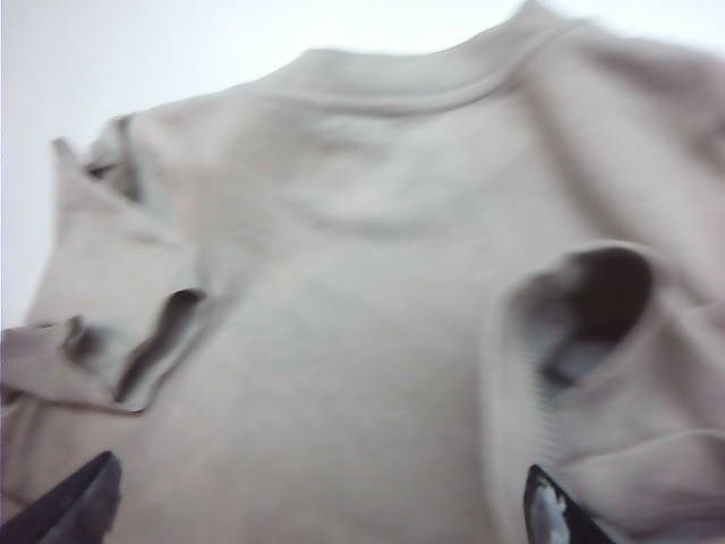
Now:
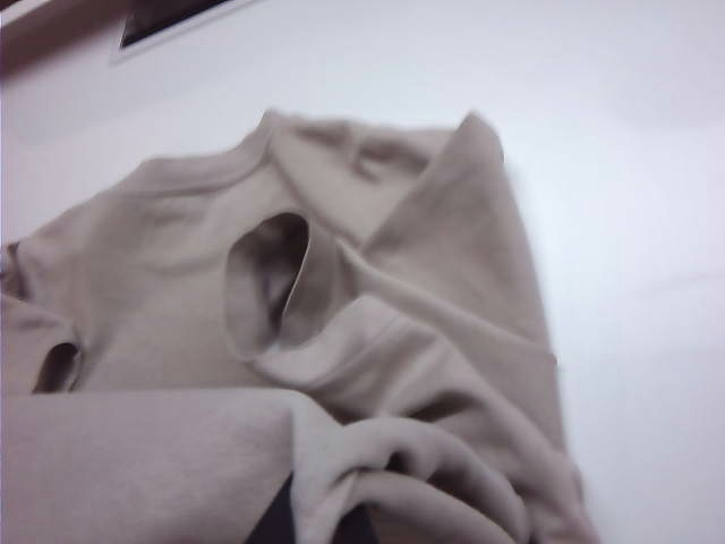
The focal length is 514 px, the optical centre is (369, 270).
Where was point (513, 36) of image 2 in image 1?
out of view
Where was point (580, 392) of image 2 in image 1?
out of view
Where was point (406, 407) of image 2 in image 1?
out of view
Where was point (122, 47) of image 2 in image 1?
out of view
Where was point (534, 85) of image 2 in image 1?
out of view
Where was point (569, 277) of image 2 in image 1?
out of view
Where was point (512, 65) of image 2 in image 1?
out of view
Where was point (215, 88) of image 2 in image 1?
out of view
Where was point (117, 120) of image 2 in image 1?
out of view
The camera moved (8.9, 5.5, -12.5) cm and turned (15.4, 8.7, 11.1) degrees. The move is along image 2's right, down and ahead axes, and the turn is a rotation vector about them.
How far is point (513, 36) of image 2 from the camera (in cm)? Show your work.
Same point in image 1: out of view, so can't triangulate
Depth by eye: about 30.6 cm
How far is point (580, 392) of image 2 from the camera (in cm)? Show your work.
Same point in image 1: out of view, so can't triangulate
Depth by eye: about 22.6 cm
